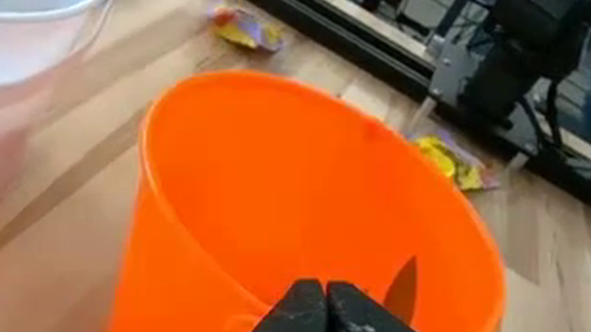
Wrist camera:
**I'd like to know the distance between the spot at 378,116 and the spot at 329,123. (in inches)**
11.9 inches.

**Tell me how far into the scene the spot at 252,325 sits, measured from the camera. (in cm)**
16.5 centimeters.

